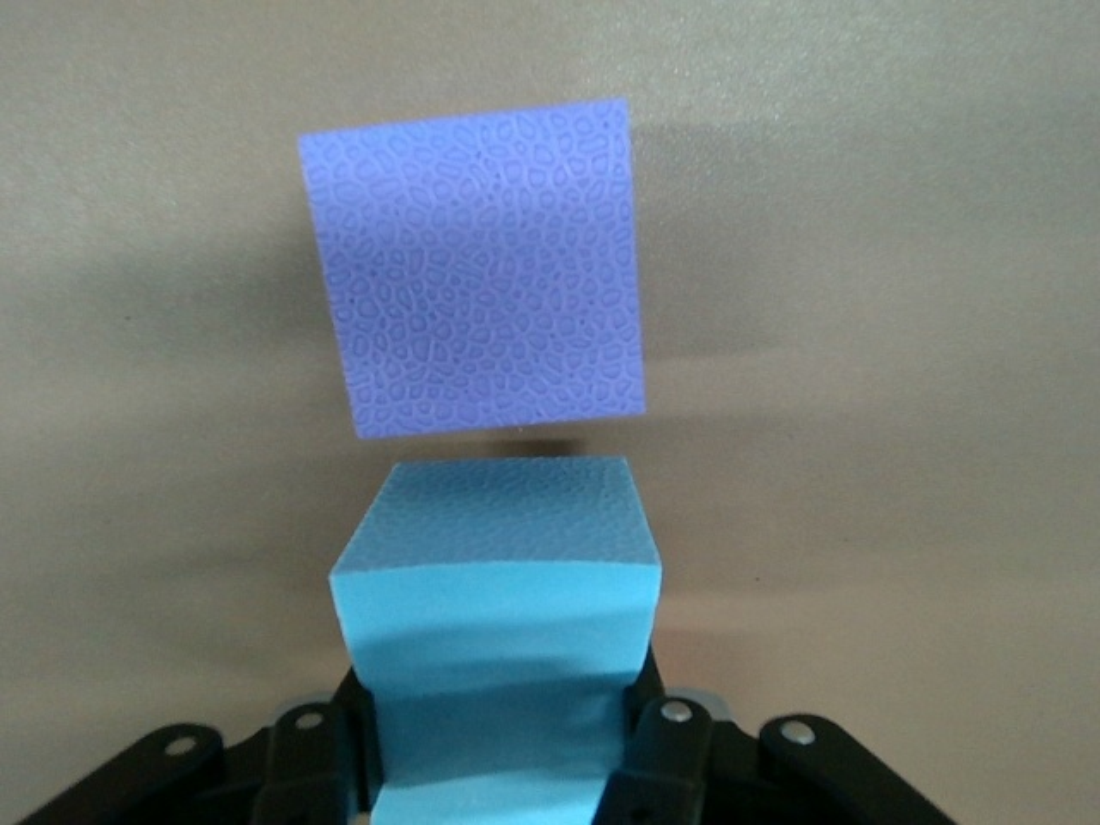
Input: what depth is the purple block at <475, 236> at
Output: Around 120 mm.
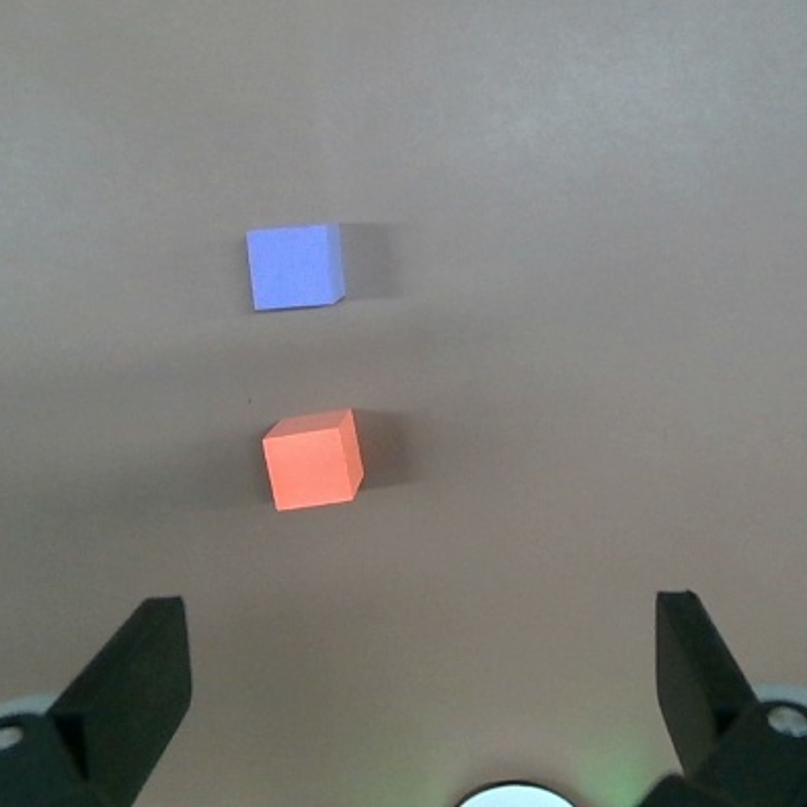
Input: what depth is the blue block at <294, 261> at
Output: Around 596 mm.
